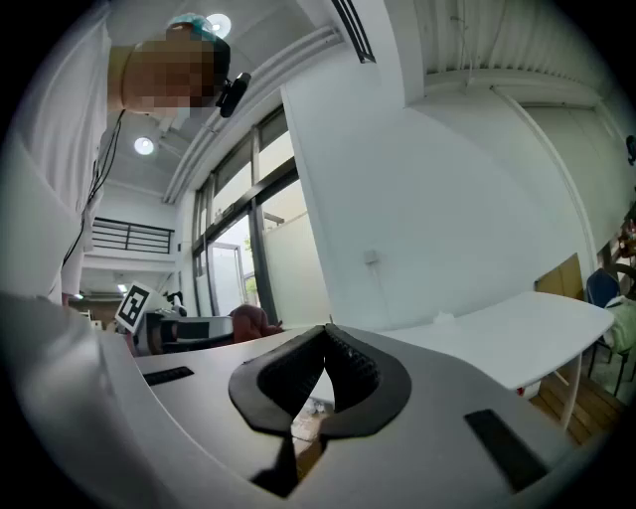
- Work out which of the point at 213,185 and the point at 300,240 is closer to the camera.
- That's the point at 300,240.
- What is the distance between the point at 408,316 and the point at 213,185, measured point to point?
- About 4.40 m, straight-line.
- So how far away from us is the point at 296,153 in this picture?
- Roughly 1.39 m.
- Which has the larger distance to the camera, the point at 286,194 or the point at 408,316?
- The point at 286,194 is the farther one.
- If you measured straight from the point at 300,240 to the point at 379,270 with a ruler, what would you get?
- About 0.97 m apart.
